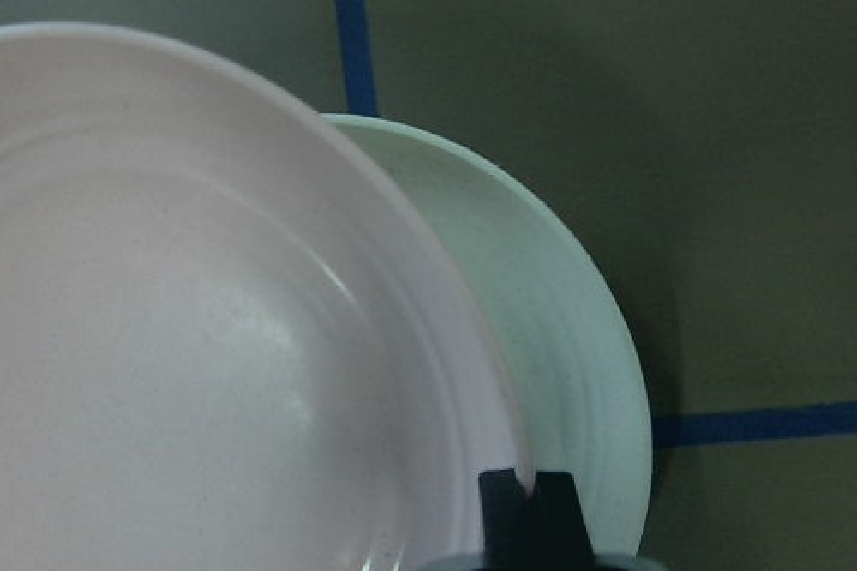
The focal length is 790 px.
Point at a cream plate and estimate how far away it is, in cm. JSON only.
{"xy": [545, 297], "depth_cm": 24.4}
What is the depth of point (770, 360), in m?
0.247
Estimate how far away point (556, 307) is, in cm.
24.3
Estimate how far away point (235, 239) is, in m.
0.170
